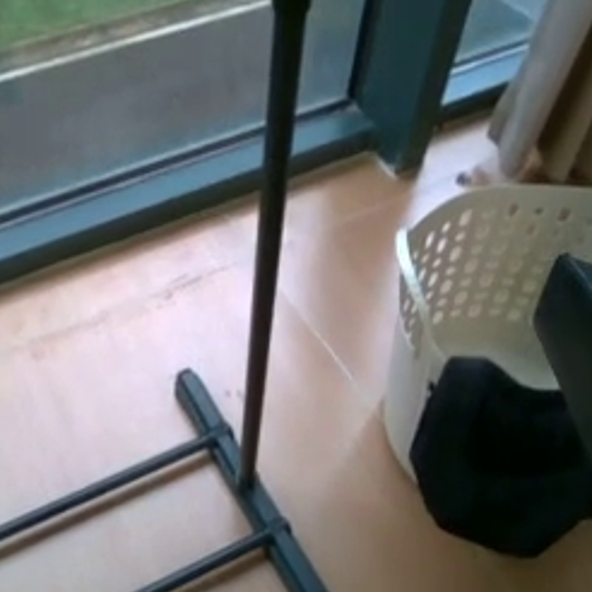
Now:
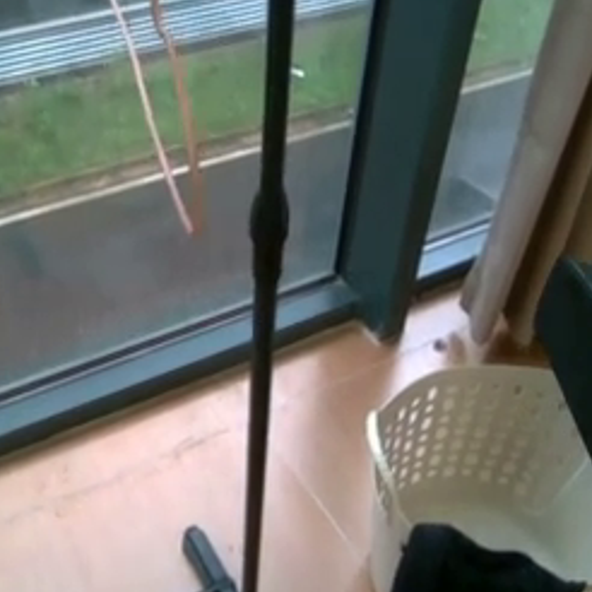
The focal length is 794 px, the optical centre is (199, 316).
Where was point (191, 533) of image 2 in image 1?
[184, 376]
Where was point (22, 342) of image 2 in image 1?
out of view
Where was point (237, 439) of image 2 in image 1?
[236, 278]
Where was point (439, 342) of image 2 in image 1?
[462, 176]
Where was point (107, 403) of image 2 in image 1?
[91, 238]
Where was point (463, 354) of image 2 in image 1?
[492, 190]
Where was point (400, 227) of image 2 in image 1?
[427, 33]
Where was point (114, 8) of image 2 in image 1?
out of view
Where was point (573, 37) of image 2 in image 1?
out of view
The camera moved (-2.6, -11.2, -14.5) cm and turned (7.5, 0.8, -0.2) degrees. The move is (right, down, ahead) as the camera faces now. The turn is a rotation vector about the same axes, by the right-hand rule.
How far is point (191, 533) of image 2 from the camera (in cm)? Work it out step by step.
In image 1: (184, 376)
Lens distortion: small
Corrected for the turn = (184, 376) rotated by (-7.5, -0.8, 0.2) degrees = (172, 482)
Disparity in y = 482 - 533 = -51 px
Pixels from centre = 482 - 316 = 166 px
Depth = (focal length × move down - pixels from centre × move ahead) / disparity = (794 × (-11.2) - 166 × (-14.5)) / (-51) = (-8892.8 - (-2407)) / (-51) = -6485.8 / (-51) = 127.2 cm
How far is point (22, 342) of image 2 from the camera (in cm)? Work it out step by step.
In image 1: out of view, so can't triangulate
Depth ≈ 132.1 cm
